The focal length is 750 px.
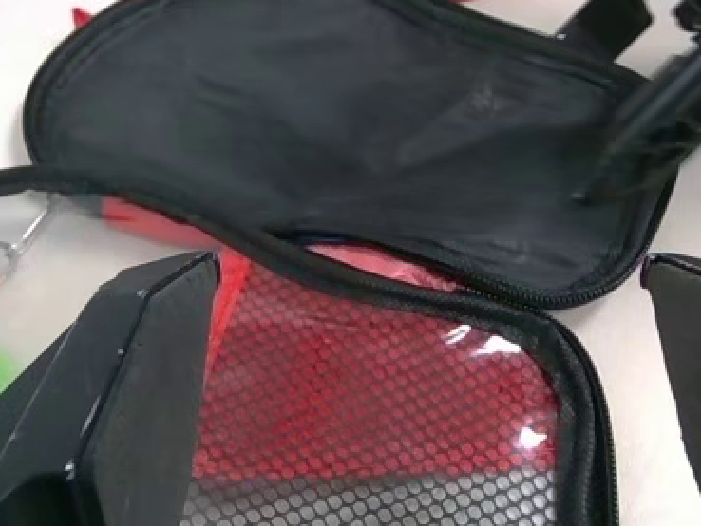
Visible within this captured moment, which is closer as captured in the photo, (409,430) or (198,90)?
(409,430)

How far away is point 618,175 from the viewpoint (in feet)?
0.801

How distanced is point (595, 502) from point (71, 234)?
207mm

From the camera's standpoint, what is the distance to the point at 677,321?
0.316 feet

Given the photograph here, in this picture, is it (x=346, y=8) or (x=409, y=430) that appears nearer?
(x=409, y=430)

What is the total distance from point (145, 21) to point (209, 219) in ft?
0.524

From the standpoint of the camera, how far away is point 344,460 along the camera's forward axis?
19.8 cm

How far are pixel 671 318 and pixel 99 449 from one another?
7.3 centimetres

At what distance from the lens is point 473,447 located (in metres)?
0.199

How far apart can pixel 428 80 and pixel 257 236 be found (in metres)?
0.120

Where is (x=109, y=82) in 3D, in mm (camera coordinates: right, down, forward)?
(-109, -82, 335)

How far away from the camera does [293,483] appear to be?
0.636 feet

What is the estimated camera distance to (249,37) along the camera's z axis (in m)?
0.349

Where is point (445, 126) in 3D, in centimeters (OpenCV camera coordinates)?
(3.8, -5.5, 29.7)

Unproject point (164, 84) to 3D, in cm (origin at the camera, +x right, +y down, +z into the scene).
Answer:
(-8.3, -8.0, 33.2)

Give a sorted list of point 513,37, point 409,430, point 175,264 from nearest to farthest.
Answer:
1. point 175,264
2. point 409,430
3. point 513,37

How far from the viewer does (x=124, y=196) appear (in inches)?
10.71

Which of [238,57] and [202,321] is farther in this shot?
[238,57]

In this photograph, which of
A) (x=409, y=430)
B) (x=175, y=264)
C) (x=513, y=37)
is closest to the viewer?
(x=175, y=264)

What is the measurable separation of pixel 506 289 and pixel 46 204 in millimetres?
186

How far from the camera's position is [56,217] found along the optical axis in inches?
11.56

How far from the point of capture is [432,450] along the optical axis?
0.654 ft

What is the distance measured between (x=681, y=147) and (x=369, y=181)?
0.111 m
